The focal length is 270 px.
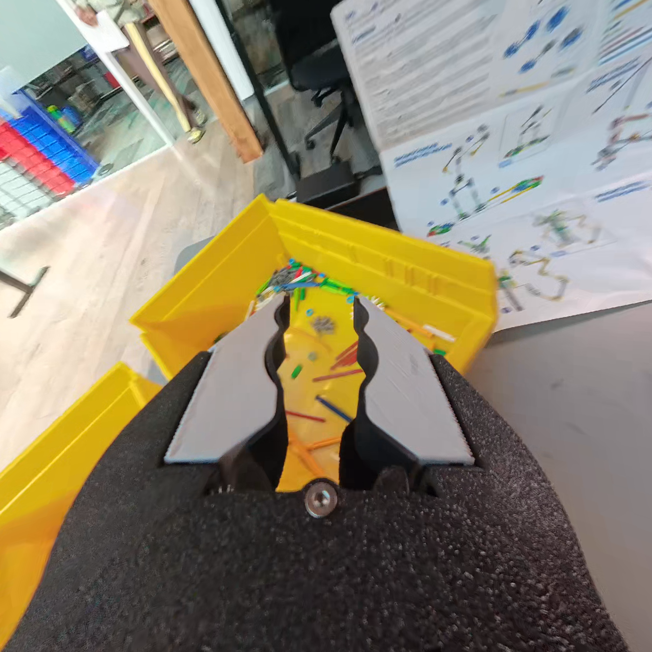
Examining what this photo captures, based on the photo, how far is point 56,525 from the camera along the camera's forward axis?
286 mm

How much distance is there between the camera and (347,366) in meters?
0.29

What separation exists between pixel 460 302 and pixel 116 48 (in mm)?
3798

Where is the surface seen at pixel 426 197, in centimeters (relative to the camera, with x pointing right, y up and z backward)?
(13.3, 17.0, -36.3)

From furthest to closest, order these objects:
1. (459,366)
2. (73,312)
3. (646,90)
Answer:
(73,312) → (646,90) → (459,366)

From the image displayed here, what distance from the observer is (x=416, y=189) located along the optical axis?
1.184ft

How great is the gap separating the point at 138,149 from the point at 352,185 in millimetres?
4458

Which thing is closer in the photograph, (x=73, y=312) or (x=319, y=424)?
(x=319, y=424)

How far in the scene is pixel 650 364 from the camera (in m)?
0.21

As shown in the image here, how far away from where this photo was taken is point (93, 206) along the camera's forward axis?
302.1 centimetres

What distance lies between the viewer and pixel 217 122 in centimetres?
305.2

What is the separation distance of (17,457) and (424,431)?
358mm

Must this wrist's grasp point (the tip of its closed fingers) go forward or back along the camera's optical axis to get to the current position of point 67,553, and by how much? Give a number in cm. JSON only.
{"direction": "back", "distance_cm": 10.5}

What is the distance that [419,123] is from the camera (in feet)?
0.93

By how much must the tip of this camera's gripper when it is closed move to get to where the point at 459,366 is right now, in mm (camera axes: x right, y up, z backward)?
(103, -46, -59)

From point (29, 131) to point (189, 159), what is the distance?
2.15 metres

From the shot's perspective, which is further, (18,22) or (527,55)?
(18,22)

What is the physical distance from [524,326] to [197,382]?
28.8 centimetres

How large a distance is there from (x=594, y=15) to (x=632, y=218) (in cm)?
17.8

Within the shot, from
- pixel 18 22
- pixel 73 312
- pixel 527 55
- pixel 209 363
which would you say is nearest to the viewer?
pixel 209 363

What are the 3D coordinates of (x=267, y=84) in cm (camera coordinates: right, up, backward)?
(-65.8, 269.5, -305.5)

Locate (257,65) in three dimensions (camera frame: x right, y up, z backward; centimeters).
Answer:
(-81.5, 310.0, -325.8)

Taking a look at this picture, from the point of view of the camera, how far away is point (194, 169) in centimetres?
259.4

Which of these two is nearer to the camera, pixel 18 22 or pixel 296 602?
pixel 296 602

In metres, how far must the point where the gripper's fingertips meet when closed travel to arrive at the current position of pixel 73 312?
2.55

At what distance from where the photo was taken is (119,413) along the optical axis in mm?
282

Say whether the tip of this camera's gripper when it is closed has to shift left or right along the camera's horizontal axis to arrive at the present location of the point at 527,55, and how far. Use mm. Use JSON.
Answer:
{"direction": "right", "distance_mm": 175}
